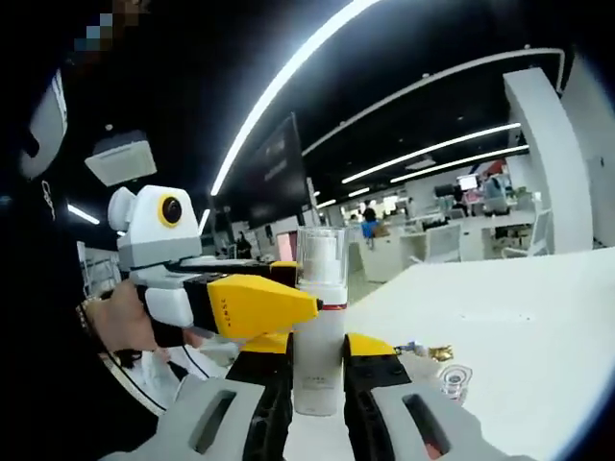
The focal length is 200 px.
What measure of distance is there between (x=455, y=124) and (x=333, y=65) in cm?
304.0

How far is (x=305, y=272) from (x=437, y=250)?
6.421ft

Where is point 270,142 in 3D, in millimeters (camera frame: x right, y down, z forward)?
(-204, -401, 756)

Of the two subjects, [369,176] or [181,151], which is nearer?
[181,151]

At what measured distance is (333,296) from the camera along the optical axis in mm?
95

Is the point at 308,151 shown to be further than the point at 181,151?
Yes

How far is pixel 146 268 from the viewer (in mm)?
104

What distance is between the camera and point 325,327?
95 millimetres

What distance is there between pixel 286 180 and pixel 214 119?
7.784ft

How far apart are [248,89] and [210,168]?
2065 millimetres

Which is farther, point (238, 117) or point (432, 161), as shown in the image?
point (432, 161)

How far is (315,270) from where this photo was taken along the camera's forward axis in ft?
0.321

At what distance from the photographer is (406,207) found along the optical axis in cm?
523.6

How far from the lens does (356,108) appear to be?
2711 mm

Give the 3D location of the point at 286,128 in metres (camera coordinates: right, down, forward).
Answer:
(-0.119, -0.402, 0.649)

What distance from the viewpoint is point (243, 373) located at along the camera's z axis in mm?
63

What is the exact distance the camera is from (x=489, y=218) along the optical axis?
214.0cm
